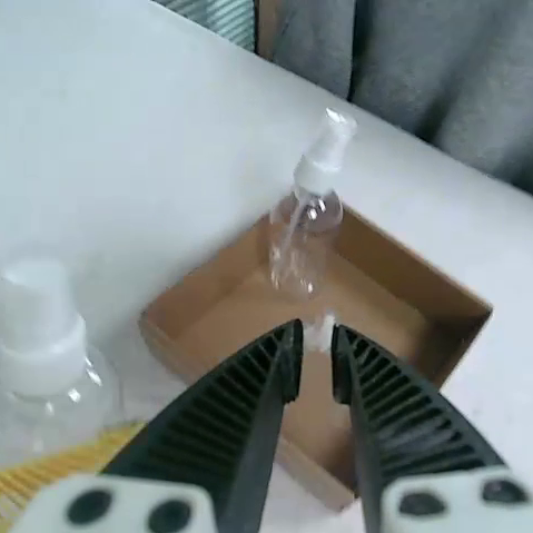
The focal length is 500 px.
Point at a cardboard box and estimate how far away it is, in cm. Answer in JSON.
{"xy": [384, 292], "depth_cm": 39.9}
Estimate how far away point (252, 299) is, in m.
0.374
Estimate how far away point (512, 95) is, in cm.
43.8
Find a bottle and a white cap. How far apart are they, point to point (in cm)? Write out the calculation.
Bottle: pixel (305, 221), depth ≈ 31.2 cm
White cap: pixel (322, 161), depth ≈ 27.5 cm
Difference in the image plane ≈ 3.2 cm
Depth difference = 31.2 − 27.5 = 3.7 cm
Total distance = √(difference in the image plane² + depth difference²) = √(3.2² + 3.7²) = 4.9 cm
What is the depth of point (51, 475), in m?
0.158
